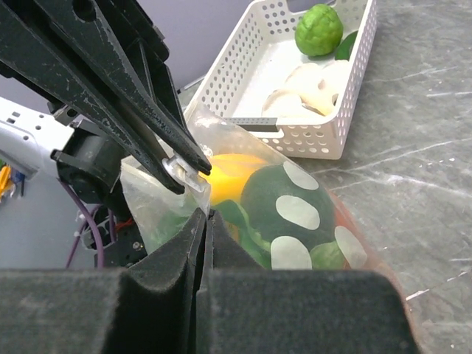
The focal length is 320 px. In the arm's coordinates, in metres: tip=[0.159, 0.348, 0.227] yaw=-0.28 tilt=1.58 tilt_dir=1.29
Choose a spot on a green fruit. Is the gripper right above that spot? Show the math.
Green fruit: pixel (319, 26)
Spot straight below the gripper: (309, 334)
Error right in the image ~ 0.100 m
Error up in the image ~ 0.396 m
Image right, in the arm's axes = (cos(yaw), sin(yaw)) = (cos(-0.28), sin(-0.28)) = (0.961, -0.276)
Image up, in the arm's axes = (-sin(yaw), cos(yaw)) = (0.276, 0.961)
Move = error right * image right + error up * image up = 0.100 * (0.961, -0.276) + 0.396 * (0.276, 0.961) = (0.205, 0.353) m
New position = tip + move = (0.159, 0.348) + (0.205, 0.353) = (0.364, 0.701) m
Length of the move = sqrt(0.205**2 + 0.353**2) = 0.408 m
Lined up (within 0.02 m)? 0.408 >= 0.02, so no
